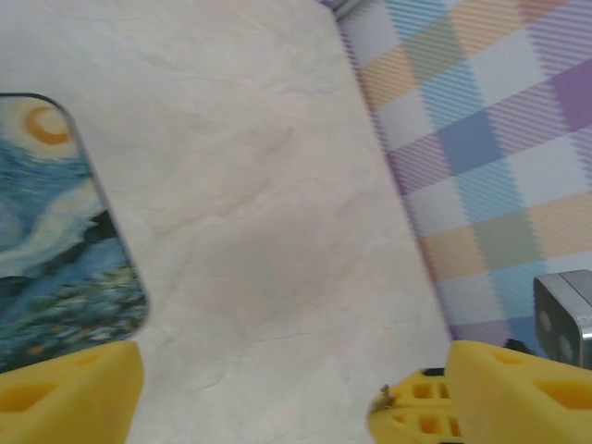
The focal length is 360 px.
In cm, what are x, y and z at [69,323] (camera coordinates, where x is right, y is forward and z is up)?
(-9.8, 16.0, -4.4)

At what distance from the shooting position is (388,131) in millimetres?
703

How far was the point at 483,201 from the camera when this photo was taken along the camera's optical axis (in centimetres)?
62.0

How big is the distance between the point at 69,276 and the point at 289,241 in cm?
25.0

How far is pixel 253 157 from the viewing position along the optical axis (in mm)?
394

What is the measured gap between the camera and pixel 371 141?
62.1 cm

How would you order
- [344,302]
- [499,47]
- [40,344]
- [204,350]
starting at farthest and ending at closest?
[499,47] > [344,302] > [204,350] > [40,344]

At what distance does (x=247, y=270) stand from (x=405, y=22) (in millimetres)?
568

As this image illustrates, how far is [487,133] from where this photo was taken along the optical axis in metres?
0.600

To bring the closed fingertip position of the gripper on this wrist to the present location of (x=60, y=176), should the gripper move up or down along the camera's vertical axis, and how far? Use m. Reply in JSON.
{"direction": "up", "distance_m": 0.058}

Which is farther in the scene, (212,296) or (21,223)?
(212,296)

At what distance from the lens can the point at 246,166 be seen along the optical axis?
38.1 centimetres

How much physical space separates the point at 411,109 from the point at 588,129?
0.877 feet

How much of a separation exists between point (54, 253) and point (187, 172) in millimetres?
172

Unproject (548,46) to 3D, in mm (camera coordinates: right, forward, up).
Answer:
(382, 531, 261)

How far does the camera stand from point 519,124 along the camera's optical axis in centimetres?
57.0

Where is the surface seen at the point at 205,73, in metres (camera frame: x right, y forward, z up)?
(-0.089, 0.377, 0.156)

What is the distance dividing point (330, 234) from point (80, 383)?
0.397 meters

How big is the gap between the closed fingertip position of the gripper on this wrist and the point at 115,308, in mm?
119

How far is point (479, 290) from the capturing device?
2.114ft

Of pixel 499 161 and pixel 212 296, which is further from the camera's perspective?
pixel 499 161

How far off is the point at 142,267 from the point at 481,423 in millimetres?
243

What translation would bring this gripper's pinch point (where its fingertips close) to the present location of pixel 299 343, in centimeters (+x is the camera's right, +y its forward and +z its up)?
(0.8, 26.8, -8.5)

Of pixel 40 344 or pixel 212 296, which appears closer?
pixel 40 344

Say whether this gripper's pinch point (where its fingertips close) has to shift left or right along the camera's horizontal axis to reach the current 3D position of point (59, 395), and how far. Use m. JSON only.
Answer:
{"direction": "left", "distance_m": 0.042}

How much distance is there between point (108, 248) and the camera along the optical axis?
181mm

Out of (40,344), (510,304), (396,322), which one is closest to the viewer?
(40,344)
